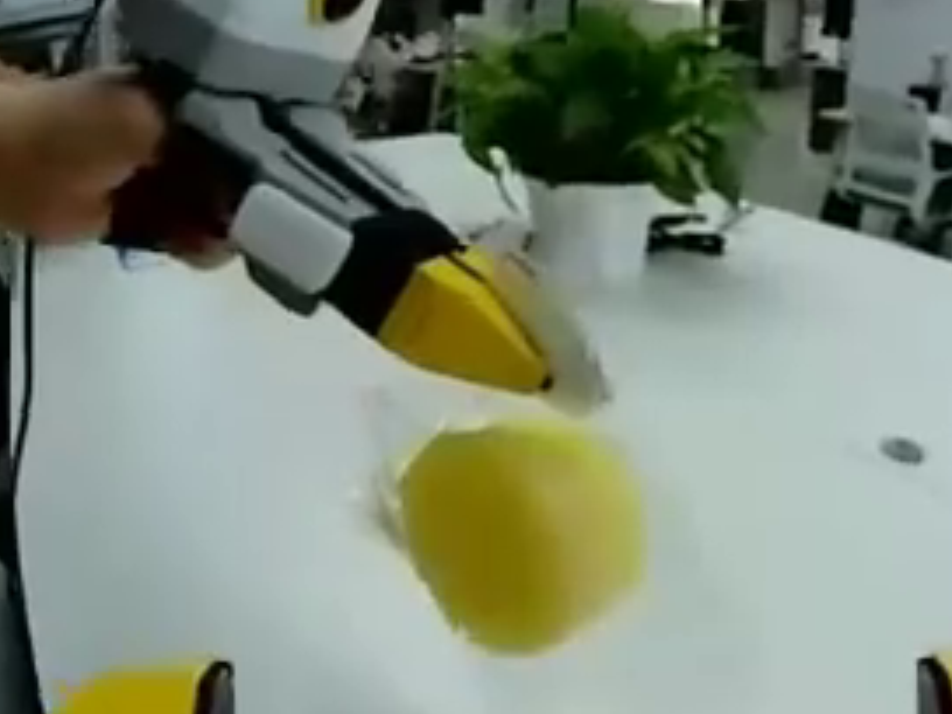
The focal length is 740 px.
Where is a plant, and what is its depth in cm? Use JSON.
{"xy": [589, 103], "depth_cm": 74.1}
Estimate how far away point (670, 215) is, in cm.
108.9
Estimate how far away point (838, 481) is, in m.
0.517
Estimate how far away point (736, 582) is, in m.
0.419
